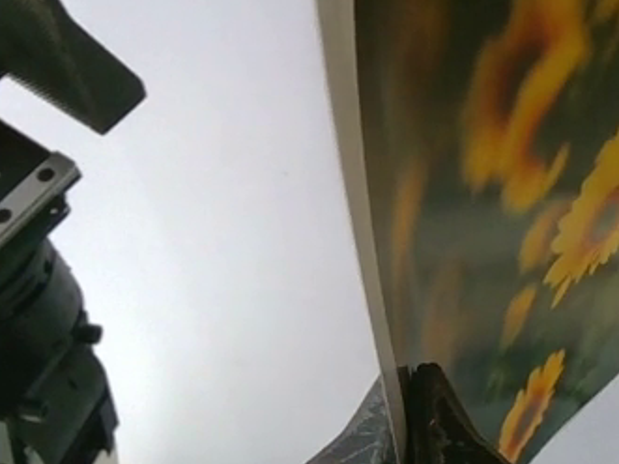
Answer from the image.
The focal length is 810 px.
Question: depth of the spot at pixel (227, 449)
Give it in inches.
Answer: 33.2

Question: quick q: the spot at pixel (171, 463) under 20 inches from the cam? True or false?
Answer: False.

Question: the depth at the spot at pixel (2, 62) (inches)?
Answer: 11.7

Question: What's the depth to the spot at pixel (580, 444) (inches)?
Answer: 29.1

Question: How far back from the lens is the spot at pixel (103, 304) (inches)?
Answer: 31.2

